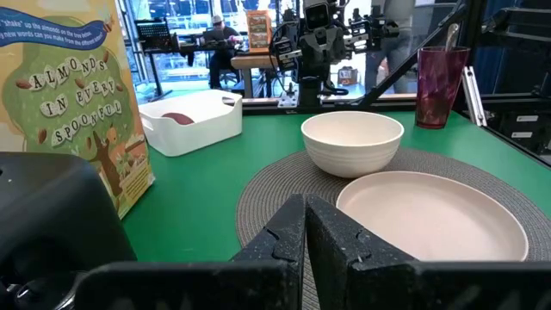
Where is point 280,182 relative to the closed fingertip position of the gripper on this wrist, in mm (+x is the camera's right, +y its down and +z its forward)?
(-7, 19, 317)

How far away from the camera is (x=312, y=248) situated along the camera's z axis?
0.293ft

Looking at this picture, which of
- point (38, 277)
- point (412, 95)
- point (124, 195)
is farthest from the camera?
point (412, 95)

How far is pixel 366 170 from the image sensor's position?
38.3 cm

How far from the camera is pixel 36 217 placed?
0.109 metres

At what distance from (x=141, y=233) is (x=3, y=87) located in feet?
0.659

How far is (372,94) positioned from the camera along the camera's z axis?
2.311ft

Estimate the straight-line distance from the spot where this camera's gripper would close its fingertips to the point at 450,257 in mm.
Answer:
244

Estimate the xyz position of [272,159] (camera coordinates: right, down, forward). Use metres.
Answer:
(-0.010, 0.003, 0.503)

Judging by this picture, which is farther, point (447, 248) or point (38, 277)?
point (447, 248)

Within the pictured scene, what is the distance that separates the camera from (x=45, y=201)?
0.113 m

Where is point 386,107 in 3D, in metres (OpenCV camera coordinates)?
(0.278, -0.130, 0.711)

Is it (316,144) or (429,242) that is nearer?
(429,242)

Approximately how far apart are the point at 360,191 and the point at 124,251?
291 millimetres

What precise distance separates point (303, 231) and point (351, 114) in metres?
0.433

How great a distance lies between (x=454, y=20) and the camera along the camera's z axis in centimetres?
61.2

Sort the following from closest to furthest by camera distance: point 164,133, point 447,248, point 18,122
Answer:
point 18,122 < point 447,248 < point 164,133

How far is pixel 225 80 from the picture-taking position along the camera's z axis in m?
4.304

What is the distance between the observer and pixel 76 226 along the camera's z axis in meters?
0.129

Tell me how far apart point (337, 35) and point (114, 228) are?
49.0 cm

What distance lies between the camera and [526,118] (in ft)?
2.244

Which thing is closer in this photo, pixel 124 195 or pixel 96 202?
pixel 96 202

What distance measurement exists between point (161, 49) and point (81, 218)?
14.410 feet

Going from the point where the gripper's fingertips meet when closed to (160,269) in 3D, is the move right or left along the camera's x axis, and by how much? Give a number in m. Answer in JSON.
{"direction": "left", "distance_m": 0.025}

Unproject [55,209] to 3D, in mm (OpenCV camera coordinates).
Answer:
(-95, 22, 117)

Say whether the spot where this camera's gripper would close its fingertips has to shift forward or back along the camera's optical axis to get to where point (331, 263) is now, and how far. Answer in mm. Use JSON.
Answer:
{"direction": "back", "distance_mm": 40}

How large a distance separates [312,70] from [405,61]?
222 mm
